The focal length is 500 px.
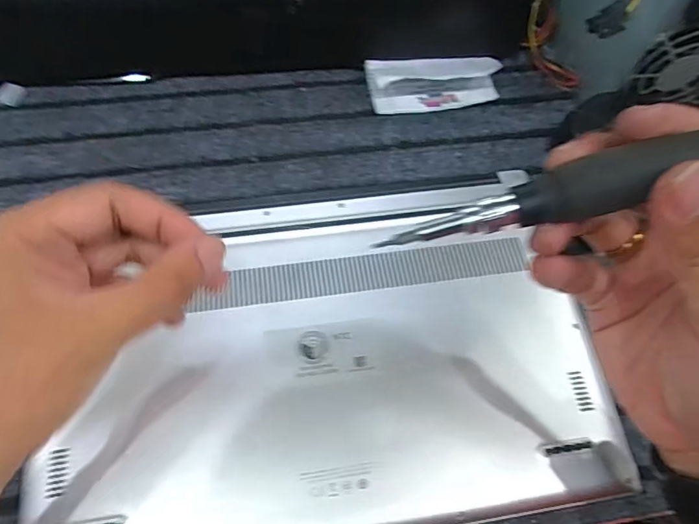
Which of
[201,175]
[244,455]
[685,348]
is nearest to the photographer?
[685,348]

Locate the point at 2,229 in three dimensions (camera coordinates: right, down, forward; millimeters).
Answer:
(-126, -12, 183)

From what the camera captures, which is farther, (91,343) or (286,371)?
(286,371)

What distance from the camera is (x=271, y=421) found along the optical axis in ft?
0.893

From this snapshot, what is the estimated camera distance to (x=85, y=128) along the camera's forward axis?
14.78 inches

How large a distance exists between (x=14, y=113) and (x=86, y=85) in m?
0.056

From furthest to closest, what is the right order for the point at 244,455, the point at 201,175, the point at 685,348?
1. the point at 201,175
2. the point at 244,455
3. the point at 685,348

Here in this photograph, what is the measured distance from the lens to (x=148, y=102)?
39.5cm

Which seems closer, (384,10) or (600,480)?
(600,480)

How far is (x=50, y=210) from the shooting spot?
0.191 meters

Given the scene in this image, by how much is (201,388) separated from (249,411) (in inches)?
1.21

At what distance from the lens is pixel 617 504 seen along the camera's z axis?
10.89 inches

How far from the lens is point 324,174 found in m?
0.367

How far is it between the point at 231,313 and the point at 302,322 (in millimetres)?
42

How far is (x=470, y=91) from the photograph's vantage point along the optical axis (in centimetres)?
40.6

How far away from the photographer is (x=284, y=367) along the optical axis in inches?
11.20

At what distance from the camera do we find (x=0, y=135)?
0.371 m

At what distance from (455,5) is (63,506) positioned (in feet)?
1.359

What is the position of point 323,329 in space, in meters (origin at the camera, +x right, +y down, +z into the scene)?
(-0.015, 0.040, 0.297)

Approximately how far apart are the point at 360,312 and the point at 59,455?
0.178 m

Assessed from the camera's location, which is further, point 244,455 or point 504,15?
point 504,15

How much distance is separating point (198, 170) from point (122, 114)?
0.081 m

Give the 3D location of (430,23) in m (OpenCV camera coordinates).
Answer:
(0.065, -0.190, 0.400)
